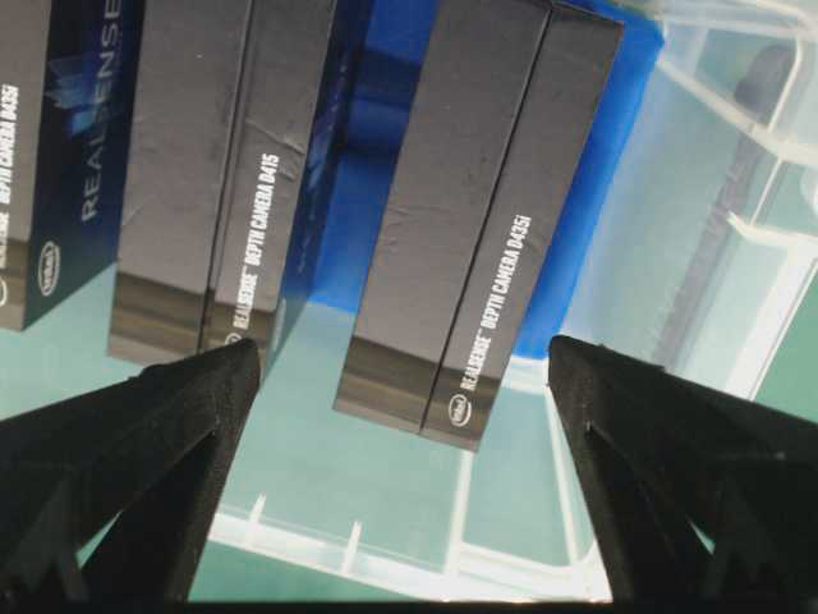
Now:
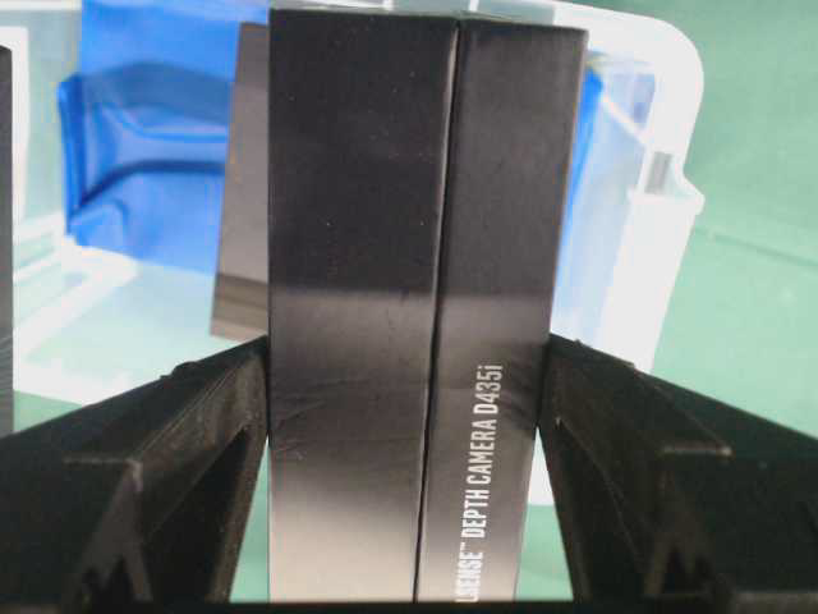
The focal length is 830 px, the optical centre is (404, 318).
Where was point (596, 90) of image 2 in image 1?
[653, 43]
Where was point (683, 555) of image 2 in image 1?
on the gripper
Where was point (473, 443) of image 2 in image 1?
moved
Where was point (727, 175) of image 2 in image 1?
hidden
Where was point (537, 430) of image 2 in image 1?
moved
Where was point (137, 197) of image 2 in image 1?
hidden
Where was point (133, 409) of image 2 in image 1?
on the gripper
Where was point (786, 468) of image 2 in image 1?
on the gripper
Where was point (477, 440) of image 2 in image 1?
moved
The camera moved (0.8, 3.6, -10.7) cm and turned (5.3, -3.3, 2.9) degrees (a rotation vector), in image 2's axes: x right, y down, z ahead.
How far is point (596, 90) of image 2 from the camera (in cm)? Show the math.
In image 1: (653, 43)
Lens distortion: small
Without the rotation = (653, 43) rotated by (-5.3, 3.3, -2.9) degrees = (686, 108)
Parallax in x = 686 - 596 = 90 px
Pixels from centre = 686 - 404 = 282 px
Depth = (focal length * move right - pixels from centre * move ahead) / parallax = (830 * 0.8 - 282 * (-10.7)) / 90 = (664 - (-3017.4)) / 90 = 3681.4 / 90 = 40.9 cm
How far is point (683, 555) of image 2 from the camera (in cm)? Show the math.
In image 1: it moves with the camera, so can't triangulate
Depth by eye: about 8.9 cm
